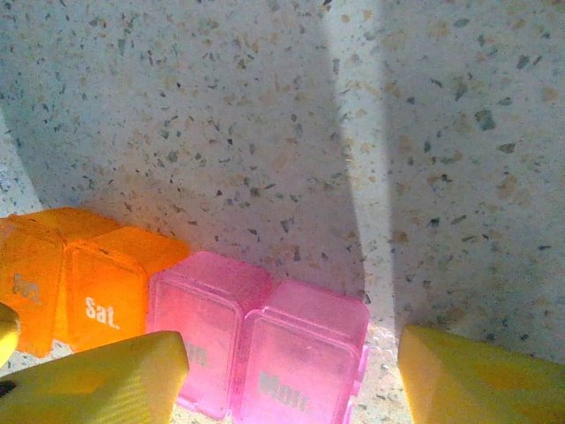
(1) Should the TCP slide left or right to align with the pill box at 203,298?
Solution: Left.
